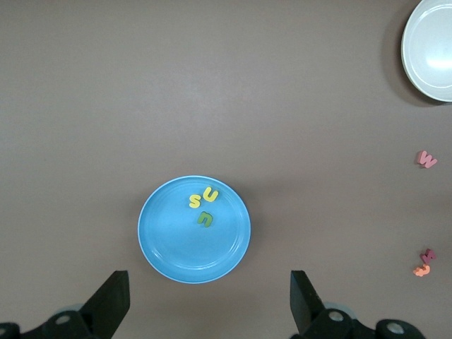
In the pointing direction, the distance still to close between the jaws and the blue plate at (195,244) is 13in.
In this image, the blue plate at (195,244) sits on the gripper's left.
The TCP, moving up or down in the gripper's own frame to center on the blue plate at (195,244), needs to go 4in down.
